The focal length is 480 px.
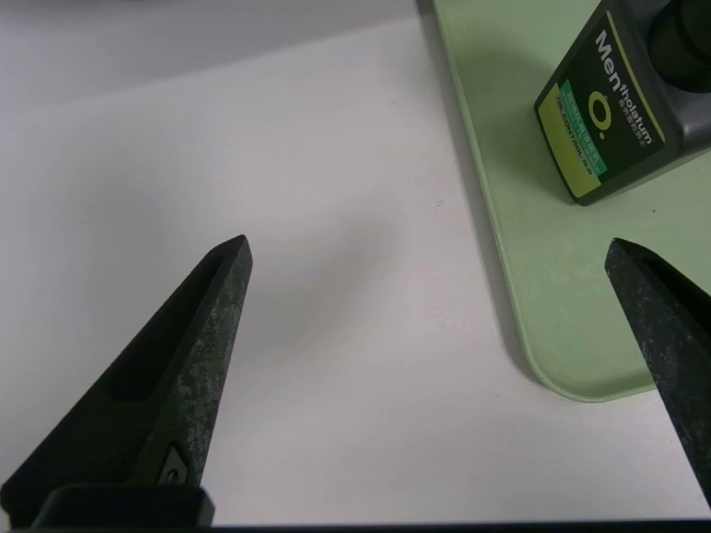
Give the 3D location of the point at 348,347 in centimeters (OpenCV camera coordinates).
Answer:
(-0.3, 4.3, 25.3)

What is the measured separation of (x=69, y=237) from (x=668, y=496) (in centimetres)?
34.7

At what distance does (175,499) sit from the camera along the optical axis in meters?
0.059

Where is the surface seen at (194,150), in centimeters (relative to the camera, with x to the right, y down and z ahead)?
(-8.9, -6.4, 27.3)

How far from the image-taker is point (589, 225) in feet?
0.799

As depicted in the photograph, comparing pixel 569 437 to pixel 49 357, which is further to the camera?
pixel 49 357

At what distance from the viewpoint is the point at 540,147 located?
0.821ft

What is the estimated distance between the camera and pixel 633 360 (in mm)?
235

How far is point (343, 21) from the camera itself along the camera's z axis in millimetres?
271

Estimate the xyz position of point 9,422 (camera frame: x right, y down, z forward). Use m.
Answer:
(-0.185, 0.084, 0.269)

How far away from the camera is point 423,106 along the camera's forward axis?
26.1 cm

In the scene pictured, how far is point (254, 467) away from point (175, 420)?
19.3 centimetres

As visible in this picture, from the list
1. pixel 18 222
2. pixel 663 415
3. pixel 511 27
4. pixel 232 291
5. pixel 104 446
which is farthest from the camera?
pixel 18 222

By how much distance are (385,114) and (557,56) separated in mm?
100

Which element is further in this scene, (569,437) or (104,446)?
(569,437)

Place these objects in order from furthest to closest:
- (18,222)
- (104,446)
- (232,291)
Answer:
(18,222), (232,291), (104,446)

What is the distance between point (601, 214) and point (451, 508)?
173 mm

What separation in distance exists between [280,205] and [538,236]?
139 mm

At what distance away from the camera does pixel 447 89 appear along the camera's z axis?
0.261 meters

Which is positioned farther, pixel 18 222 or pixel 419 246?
pixel 18 222

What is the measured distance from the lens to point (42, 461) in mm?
67

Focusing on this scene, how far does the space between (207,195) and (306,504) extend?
173 mm

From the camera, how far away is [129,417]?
0.073 meters
